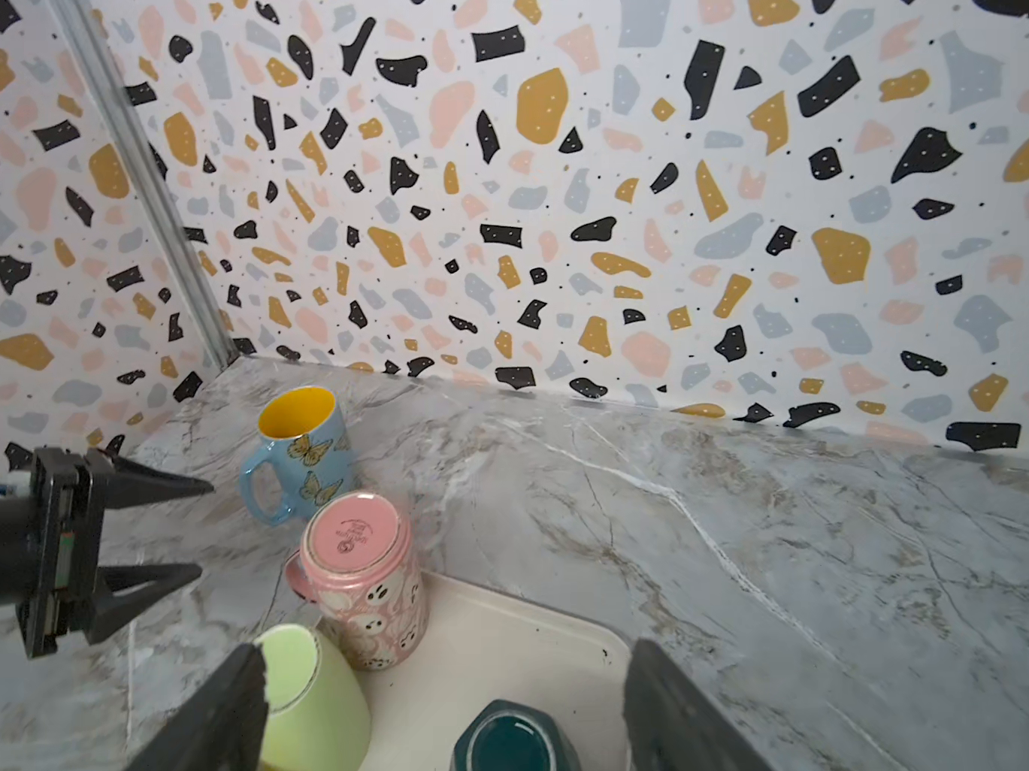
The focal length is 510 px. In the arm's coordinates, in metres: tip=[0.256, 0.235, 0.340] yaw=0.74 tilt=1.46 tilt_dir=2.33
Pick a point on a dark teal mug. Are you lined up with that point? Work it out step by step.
Dark teal mug: pixel (509, 768)
Where the gripper would land if it went straight down: below the image
Offset right in the image ≈ 0.001 m
Offset up in the image ≈ 0.064 m
Image right, in the arm's axes = (cos(yaw), sin(yaw)) = (cos(0.74), sin(0.74)) = (0.738, 0.674)
Image up, in the arm's axes = (-sin(yaw), cos(yaw)) = (-0.674, 0.738)
Move = offset right · image right + offset up · image up = 0.001 · (0.738, 0.674) + 0.064 · (-0.674, 0.738) = (-0.042, 0.048) m
Goal = tip + move = (0.256, 0.235) + (-0.042, 0.048) = (0.214, 0.283) m
Distance to move = √((-0.042)² + 0.048²) = 0.064 m
Lined up (within 0.02 m)? 0.064 ≥ 0.02, so no
